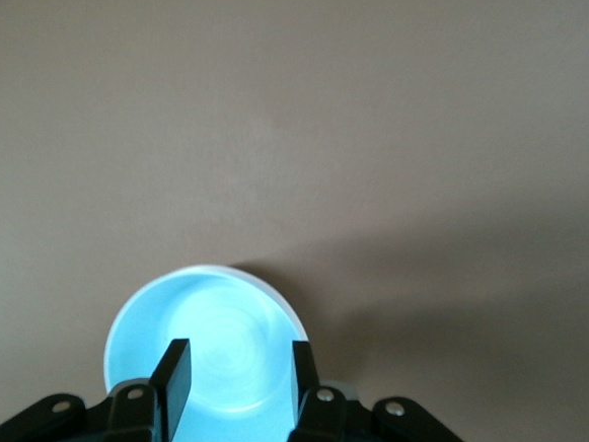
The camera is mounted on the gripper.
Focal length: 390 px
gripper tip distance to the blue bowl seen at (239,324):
8.3 cm
